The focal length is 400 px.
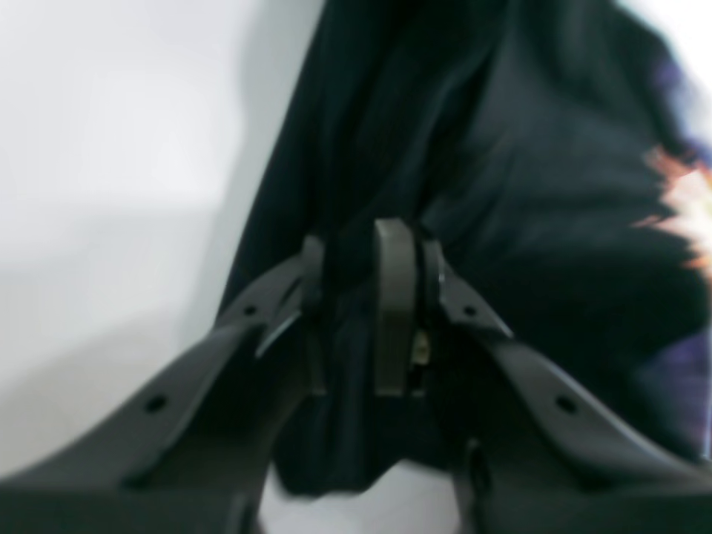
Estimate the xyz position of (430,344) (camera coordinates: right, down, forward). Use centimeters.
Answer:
(1.6, 1.7, 8.8)

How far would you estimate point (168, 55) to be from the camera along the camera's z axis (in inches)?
5.30

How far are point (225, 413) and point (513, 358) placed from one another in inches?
1.88

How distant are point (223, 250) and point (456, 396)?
3.82 inches

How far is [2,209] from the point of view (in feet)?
0.388

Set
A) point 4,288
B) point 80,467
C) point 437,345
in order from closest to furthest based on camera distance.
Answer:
point 80,467, point 437,345, point 4,288

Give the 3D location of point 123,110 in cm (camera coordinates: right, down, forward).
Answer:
(-7.4, -5.0, 13.0)

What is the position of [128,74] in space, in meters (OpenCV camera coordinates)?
(-0.072, -0.061, 0.130)

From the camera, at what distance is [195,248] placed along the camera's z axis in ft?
0.455

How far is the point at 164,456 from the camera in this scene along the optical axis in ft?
0.161

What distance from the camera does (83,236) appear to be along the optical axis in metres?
0.126

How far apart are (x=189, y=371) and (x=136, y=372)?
0.277 feet

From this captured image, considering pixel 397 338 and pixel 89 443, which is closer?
pixel 89 443

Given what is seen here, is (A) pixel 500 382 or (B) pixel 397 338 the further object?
(B) pixel 397 338

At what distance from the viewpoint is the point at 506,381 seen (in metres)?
0.063

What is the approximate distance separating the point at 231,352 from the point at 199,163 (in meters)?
0.092

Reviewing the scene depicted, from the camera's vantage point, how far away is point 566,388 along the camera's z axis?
0.061 metres

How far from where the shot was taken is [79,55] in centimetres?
12.5

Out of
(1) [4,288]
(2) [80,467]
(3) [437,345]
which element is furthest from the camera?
(1) [4,288]

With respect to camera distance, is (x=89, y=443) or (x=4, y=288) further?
(x=4, y=288)

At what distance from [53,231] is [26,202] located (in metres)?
0.011

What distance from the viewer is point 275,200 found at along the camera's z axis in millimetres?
140
